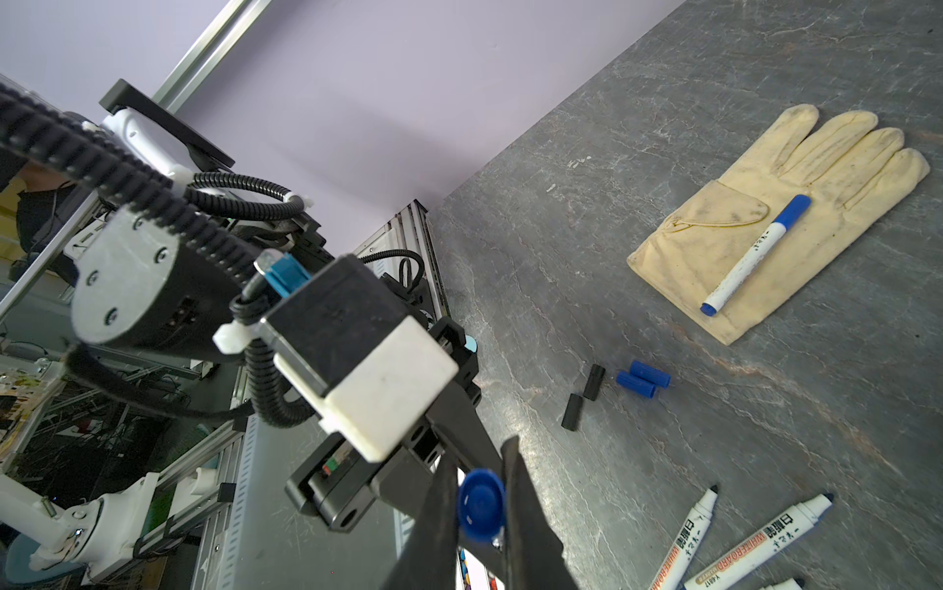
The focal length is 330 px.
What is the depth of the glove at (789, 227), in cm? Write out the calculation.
Physical span ≈ 13.7 cm
Opposite edges: (734, 163), (824, 266)
Apparent span = √((824 − 734)² + (266 − 163)²) = 137 px
Distance = focal length × physical span ÷ apparent span = 330 × 13.7 ÷ 137 = 33.0 cm
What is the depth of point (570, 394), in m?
0.365
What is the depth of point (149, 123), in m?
0.344
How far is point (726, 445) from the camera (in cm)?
27.8
